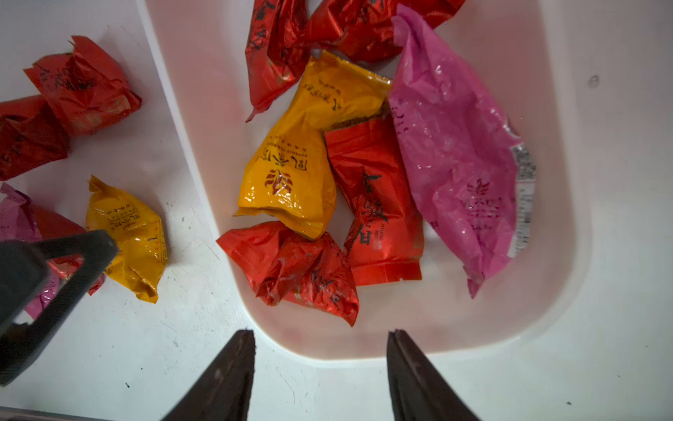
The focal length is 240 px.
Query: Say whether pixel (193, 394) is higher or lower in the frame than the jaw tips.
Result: lower
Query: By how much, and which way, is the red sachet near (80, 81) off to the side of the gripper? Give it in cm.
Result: left by 20.0 centimetres
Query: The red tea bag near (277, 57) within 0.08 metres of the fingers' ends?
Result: no
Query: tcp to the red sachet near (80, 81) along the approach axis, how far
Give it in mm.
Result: 148 millimetres
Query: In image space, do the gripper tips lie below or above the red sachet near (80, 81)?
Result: below
